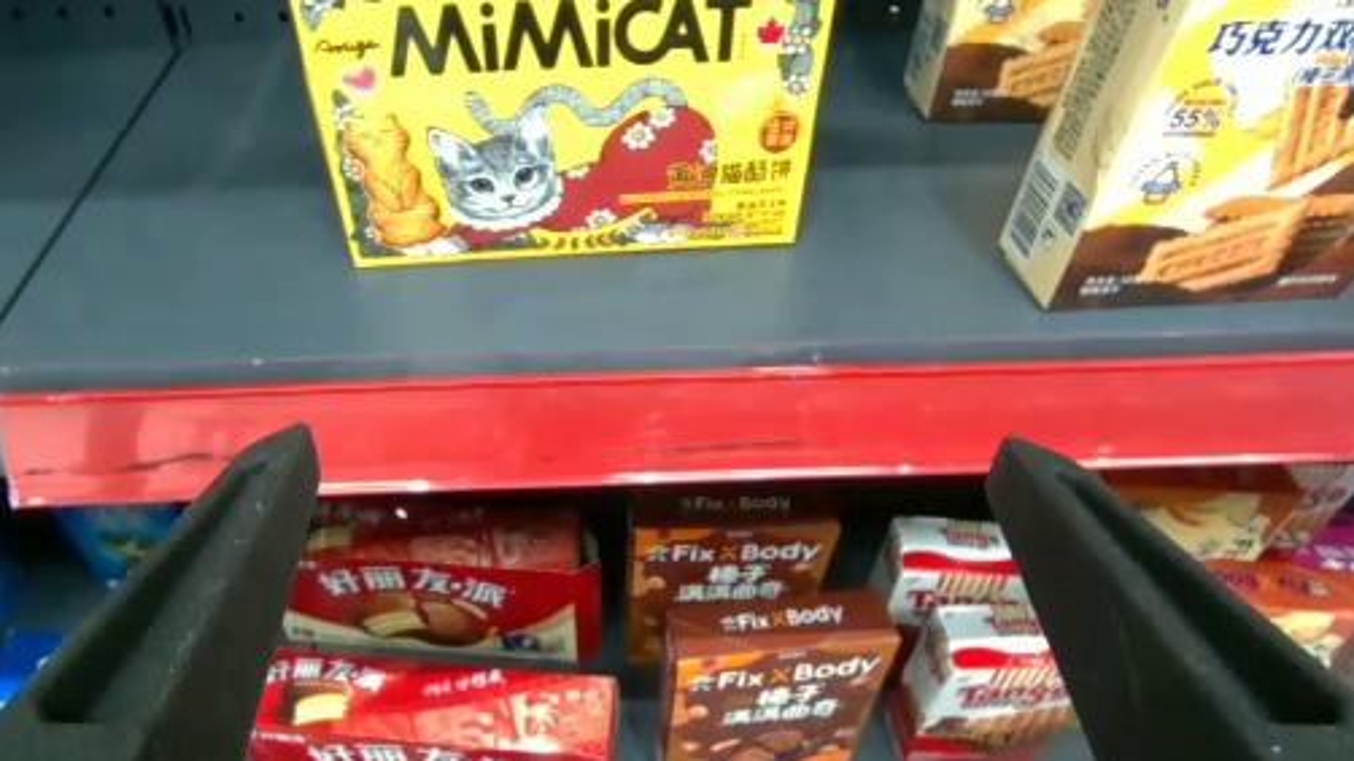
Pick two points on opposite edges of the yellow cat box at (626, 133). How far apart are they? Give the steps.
Actual size ≈ 18.4 cm
Opposite edges: (322, 133), (813, 133)
Size in the image = 813 − 322 = 491 px
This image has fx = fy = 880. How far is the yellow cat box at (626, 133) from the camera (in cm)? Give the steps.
Distance from the camera = focal length × actual size / size in the image = 880 × 18.4 / 491 = 33.0 cm
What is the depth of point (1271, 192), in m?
0.313
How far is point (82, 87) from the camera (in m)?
0.463
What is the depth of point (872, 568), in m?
0.729
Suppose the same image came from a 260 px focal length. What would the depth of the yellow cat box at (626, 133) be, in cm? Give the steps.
Distance from the camera = focal length × actual size / size in the image = 260 × 18.4 / 491 = 9.7 cm
